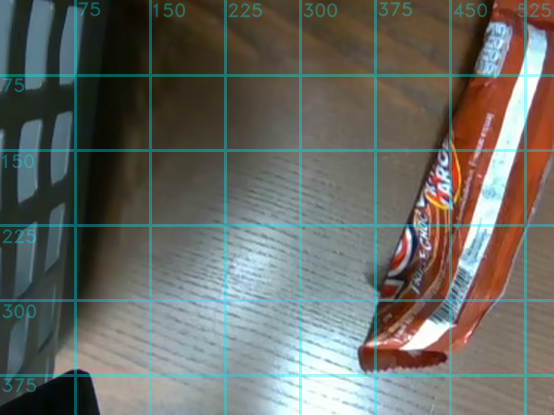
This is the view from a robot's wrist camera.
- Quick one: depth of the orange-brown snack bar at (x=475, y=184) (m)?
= 0.187
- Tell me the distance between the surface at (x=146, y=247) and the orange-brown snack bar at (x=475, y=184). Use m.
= 0.162
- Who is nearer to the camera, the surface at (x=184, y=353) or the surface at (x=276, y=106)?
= surface at (x=276, y=106)
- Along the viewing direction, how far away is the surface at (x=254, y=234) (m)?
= 0.241
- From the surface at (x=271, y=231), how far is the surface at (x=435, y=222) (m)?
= 0.079
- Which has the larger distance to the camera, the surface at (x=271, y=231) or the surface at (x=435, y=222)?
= surface at (x=271, y=231)
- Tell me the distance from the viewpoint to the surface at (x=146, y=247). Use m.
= 0.252
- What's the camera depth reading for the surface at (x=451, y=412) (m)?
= 0.252
